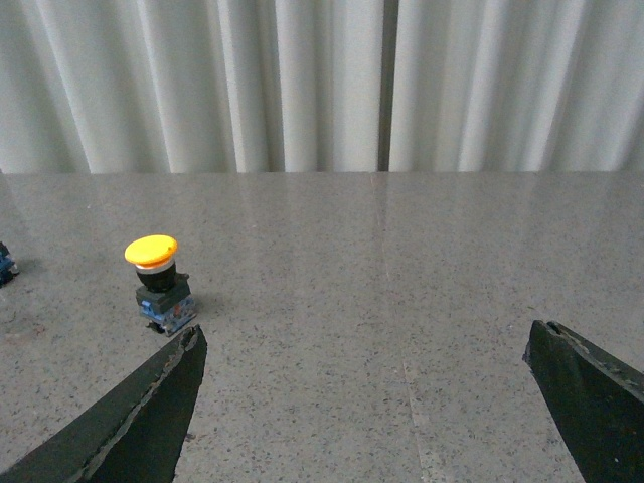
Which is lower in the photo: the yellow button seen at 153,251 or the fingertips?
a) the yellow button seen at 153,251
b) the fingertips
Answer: b)
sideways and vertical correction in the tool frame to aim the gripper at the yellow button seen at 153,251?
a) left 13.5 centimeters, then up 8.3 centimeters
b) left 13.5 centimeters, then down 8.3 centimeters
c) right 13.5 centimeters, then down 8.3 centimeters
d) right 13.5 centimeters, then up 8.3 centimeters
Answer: b)
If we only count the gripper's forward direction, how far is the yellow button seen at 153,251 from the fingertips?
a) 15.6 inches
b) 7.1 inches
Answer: b)
